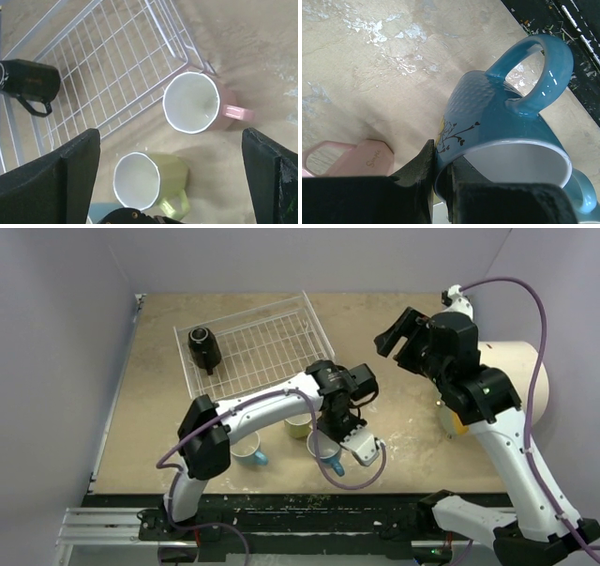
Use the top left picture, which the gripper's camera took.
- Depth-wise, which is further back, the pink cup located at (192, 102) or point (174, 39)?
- Point (174, 39).
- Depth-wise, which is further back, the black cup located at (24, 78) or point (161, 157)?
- The black cup located at (24, 78).
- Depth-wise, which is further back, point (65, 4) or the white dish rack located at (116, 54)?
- Point (65, 4).
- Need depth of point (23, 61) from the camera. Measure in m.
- 0.595 metres.
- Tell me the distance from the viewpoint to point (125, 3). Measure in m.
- 0.617 metres.
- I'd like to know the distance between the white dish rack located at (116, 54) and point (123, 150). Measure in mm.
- 197 millimetres.
